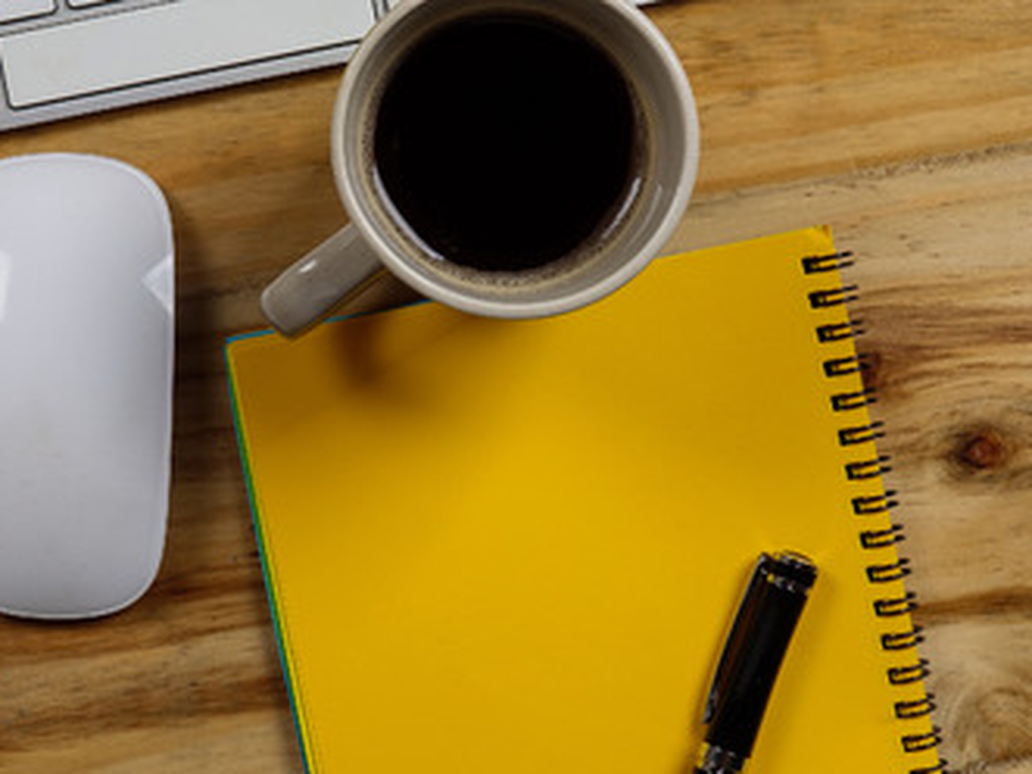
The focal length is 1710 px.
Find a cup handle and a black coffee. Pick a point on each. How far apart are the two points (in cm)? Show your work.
Cup handle: pixel (319, 282), depth ~ 38.5 cm
Black coffee: pixel (506, 142), depth ~ 40.7 cm
Difference across the image ~ 5.7 cm
Depth difference = 40.7 - 38.5 = 2.2 cm
Distance = sqrt(difference across the image**2 + depth difference**2) = sqrt(5.7**2 + 2.2**2) = 6.1 cm
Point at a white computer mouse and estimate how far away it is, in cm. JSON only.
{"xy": [54, 385], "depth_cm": 41.1}
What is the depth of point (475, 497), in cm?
44.1
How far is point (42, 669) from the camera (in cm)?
44.8
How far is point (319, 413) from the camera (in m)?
0.441
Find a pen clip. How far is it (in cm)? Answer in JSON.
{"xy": [737, 635], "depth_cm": 44.1}
